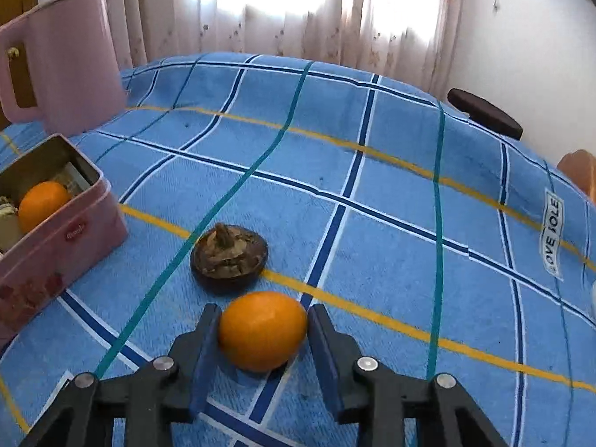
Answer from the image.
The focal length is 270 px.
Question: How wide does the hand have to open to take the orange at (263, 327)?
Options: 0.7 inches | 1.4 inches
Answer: 1.4 inches

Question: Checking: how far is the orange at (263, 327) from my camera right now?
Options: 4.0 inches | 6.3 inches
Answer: 4.0 inches

